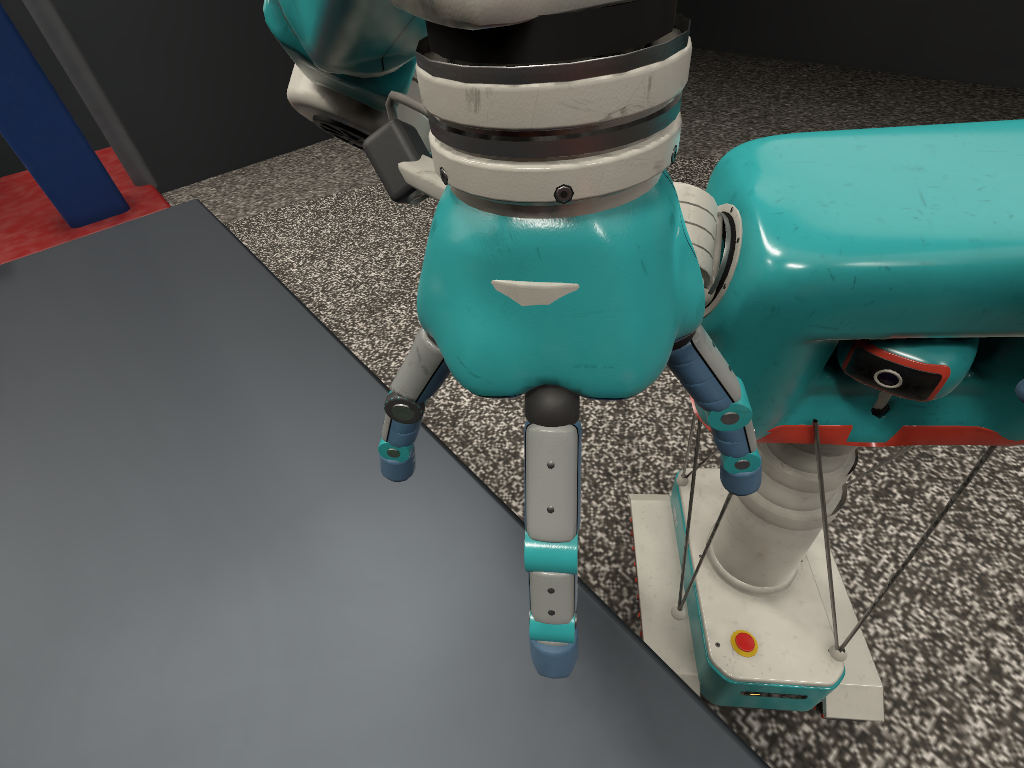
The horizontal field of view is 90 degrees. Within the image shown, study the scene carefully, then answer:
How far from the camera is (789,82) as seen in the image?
399.4 cm

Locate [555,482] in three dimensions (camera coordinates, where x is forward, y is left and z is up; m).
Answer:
(0.137, -0.012, -0.026)

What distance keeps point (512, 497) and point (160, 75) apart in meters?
3.53

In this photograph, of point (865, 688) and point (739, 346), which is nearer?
point (739, 346)

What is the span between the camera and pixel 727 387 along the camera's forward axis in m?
0.17

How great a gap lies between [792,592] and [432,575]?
875 millimetres

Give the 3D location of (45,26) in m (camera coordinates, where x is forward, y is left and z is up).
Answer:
(1.518, 1.385, 1.061)

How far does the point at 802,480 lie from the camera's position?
0.76 m

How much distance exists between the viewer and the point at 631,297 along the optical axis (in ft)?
0.39

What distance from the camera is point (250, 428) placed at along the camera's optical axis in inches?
23.13

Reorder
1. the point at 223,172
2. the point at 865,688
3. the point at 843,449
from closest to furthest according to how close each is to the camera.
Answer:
the point at 843,449 → the point at 865,688 → the point at 223,172

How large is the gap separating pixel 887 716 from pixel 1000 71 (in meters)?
4.55

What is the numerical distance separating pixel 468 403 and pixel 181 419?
120.6 centimetres

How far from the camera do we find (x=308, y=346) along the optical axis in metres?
0.69

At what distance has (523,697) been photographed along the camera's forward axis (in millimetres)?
369

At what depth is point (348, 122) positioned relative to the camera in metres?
0.30

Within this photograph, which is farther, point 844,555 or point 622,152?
point 844,555

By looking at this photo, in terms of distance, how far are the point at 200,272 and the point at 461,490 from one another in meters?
0.66

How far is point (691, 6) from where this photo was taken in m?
4.83

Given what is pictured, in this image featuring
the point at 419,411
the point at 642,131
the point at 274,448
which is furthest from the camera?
the point at 274,448

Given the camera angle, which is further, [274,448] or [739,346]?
[274,448]

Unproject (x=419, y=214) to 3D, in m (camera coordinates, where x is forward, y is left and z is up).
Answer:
(2.892, 0.523, 0.958)

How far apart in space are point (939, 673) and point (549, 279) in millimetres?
1476
